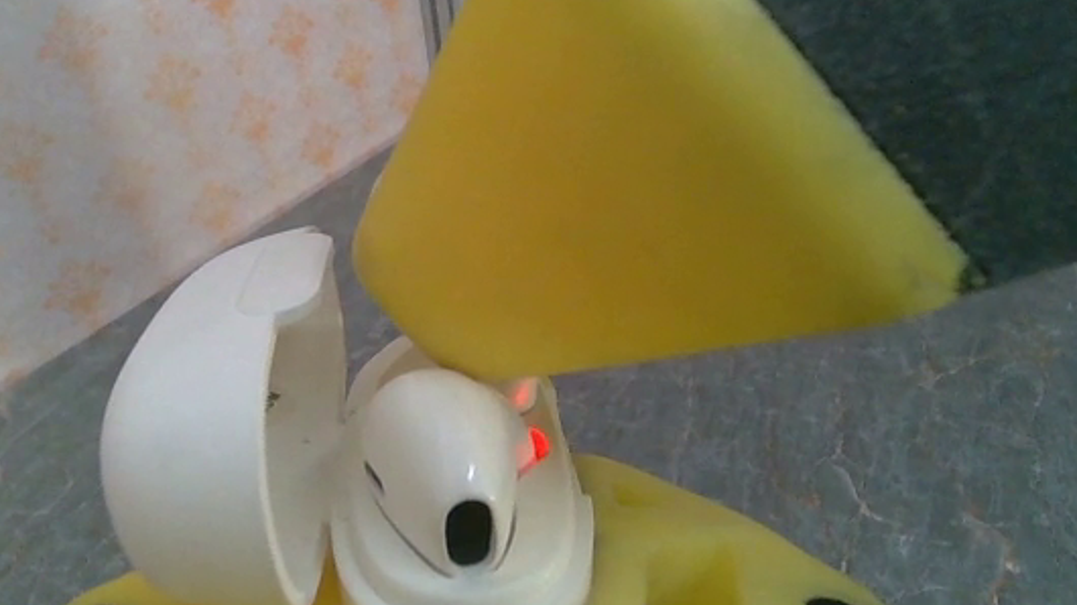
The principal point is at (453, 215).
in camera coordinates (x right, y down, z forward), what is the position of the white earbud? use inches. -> (0.0, 0.6, 2.3)
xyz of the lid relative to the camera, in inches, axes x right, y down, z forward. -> (-0.6, 0.5, 2.1)
